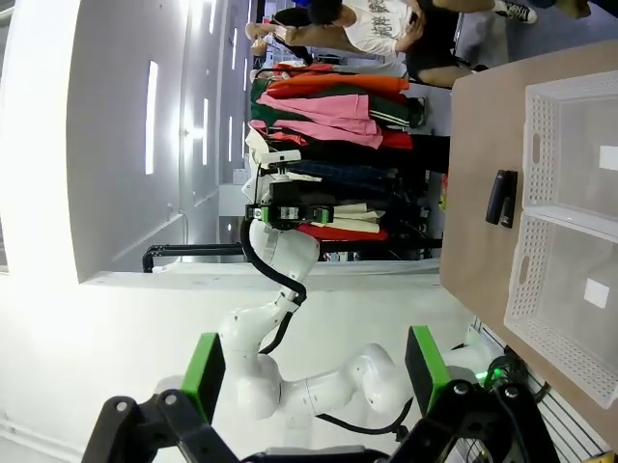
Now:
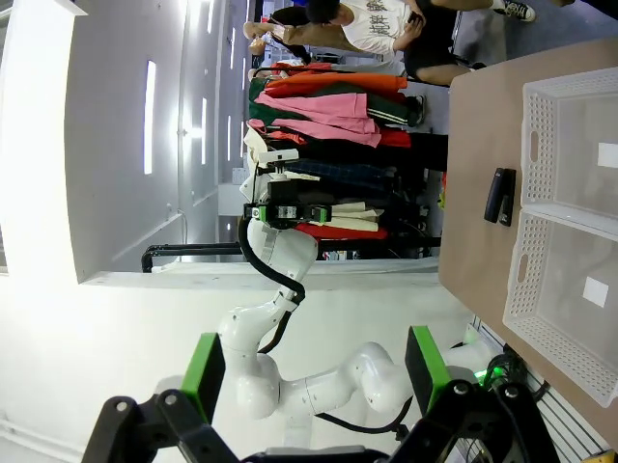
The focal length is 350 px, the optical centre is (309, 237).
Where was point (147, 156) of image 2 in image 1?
[148, 156]
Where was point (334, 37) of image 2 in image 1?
[336, 38]
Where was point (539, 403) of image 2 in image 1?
[539, 404]
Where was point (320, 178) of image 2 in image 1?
[321, 179]
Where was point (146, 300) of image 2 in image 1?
[147, 300]
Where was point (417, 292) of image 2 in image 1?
[418, 294]
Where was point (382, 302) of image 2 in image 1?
[383, 303]
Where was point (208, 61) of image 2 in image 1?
[209, 61]
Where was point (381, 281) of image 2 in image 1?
[382, 282]
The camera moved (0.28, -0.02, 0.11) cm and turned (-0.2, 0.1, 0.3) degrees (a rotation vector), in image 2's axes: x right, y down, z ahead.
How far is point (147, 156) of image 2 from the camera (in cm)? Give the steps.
In image 1: (148, 156)
Lens distortion: too large to triangulate
Depth: about 267.7 cm
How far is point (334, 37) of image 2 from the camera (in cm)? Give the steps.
In image 1: (336, 38)
Lens distortion: too large to triangulate
Depth: about 227.0 cm
